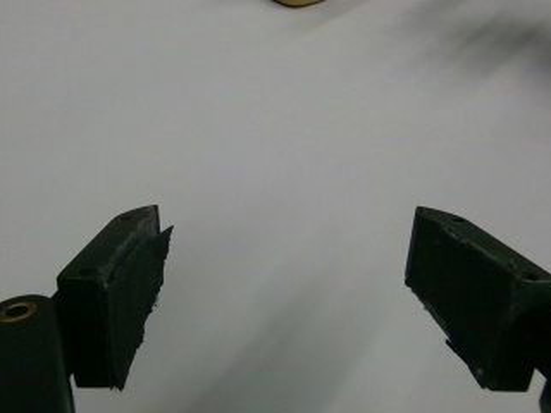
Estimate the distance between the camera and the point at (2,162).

about 8.3 in

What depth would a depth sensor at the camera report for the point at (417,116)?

about 11.2 in

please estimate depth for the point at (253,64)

about 11.7 in

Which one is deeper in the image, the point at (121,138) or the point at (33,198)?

the point at (121,138)

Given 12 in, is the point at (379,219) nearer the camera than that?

yes

